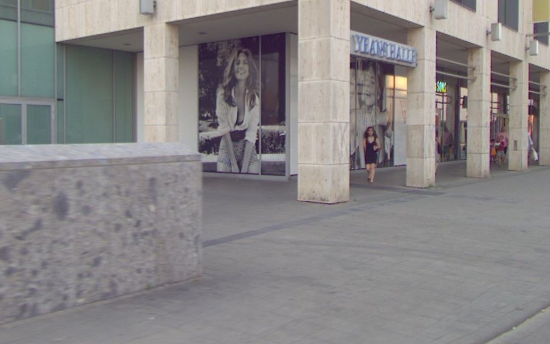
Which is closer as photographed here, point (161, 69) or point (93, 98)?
point (161, 69)

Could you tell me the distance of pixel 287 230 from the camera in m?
9.36

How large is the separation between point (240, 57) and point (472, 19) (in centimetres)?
738

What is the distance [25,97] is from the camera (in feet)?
57.4

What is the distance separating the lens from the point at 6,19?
16859 mm

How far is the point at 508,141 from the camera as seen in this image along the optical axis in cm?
2792

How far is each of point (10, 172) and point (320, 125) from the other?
28.9 ft

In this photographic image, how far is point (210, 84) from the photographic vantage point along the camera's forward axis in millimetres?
19052

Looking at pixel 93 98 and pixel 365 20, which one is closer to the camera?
pixel 365 20

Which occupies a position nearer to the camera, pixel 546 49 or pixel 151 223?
pixel 151 223

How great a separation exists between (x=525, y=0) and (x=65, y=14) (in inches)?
684

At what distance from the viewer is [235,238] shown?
341 inches

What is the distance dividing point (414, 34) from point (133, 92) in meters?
9.71

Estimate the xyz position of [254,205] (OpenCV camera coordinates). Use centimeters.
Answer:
(-43, 64, 1210)

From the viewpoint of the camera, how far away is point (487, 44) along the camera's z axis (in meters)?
20.8

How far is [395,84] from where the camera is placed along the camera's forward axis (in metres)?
22.9

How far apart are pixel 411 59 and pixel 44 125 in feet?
35.8

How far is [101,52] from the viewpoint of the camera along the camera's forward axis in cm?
1976

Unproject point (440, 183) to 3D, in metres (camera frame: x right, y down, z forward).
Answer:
(4.49, 0.30, 17.21)

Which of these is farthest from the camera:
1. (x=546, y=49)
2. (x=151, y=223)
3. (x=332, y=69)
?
(x=546, y=49)

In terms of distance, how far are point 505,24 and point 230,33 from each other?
10.5 metres

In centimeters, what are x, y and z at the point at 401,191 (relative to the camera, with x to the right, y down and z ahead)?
(296, 45, 1482)

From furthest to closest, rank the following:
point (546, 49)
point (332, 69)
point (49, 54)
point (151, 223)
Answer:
point (546, 49) > point (49, 54) > point (332, 69) > point (151, 223)
